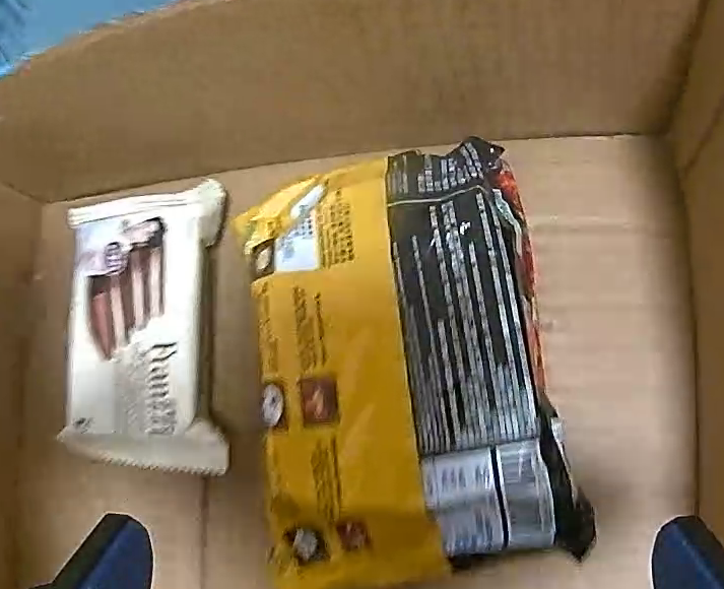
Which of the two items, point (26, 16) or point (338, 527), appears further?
point (26, 16)

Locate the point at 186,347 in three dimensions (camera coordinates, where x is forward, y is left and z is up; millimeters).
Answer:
(225, 65, -19)

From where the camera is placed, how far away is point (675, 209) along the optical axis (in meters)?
0.194

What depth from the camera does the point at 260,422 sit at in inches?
8.87

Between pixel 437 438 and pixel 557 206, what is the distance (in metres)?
0.087

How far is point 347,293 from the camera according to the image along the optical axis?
20.4 cm

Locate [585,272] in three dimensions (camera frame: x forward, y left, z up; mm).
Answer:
(198, -73, 8)

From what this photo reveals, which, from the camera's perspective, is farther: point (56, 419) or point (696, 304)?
point (56, 419)

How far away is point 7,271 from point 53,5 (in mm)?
774

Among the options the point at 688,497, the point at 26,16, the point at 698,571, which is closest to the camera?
the point at 698,571

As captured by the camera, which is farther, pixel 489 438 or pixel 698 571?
pixel 489 438

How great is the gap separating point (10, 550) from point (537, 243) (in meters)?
0.277

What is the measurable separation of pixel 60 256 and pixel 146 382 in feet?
0.321

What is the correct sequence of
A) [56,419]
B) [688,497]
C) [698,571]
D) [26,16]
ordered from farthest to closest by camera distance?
1. [26,16]
2. [56,419]
3. [688,497]
4. [698,571]

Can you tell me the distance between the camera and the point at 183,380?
0.727 feet

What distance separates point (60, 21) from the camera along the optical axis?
808 millimetres

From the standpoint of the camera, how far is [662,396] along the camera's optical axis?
18.6cm

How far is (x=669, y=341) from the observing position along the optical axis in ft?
0.618

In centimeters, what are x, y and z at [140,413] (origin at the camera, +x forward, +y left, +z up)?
(22.5, 8.4, -4.4)

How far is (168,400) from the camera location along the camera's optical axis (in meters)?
0.222

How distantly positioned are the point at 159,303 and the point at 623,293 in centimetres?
16.8

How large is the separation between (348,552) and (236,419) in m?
0.068

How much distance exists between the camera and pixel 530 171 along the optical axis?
209 millimetres
